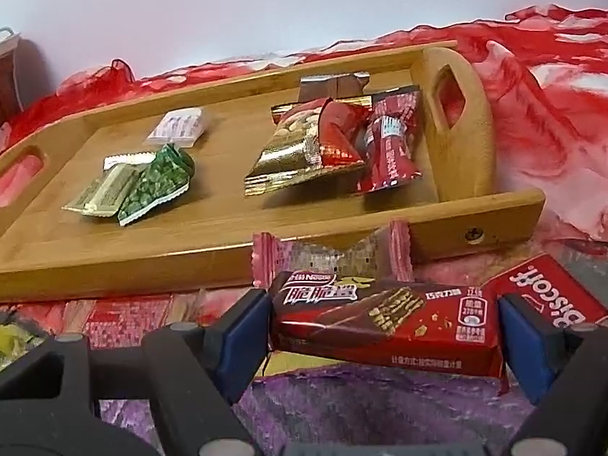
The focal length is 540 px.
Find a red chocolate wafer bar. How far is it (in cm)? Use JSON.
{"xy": [393, 323], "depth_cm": 13.0}
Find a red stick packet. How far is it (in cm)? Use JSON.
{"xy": [540, 278], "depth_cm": 20.4}
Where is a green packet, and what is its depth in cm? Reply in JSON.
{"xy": [166, 178], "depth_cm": 28.8}
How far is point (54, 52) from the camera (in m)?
0.731
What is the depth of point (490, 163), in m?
0.242
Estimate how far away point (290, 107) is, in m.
0.328
